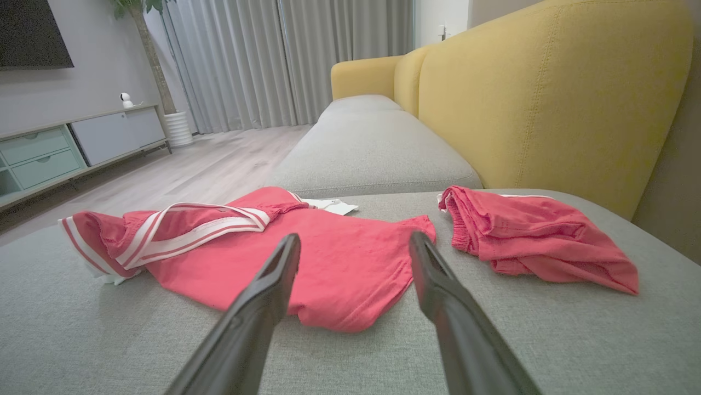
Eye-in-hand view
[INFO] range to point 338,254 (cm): 27.2
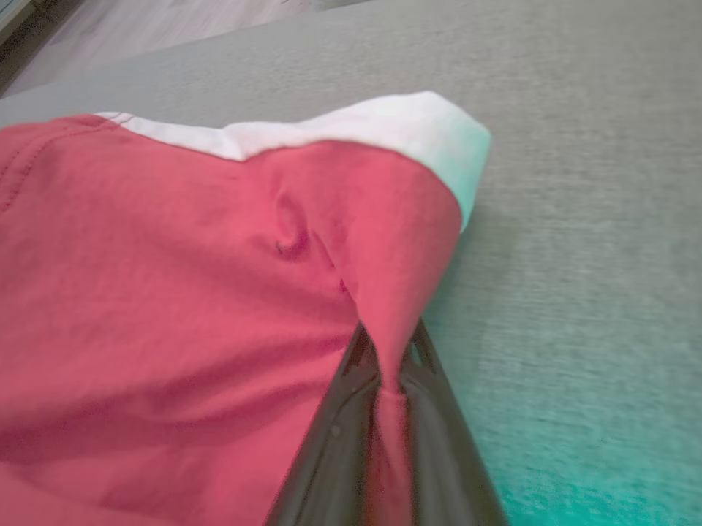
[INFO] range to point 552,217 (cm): 10.4
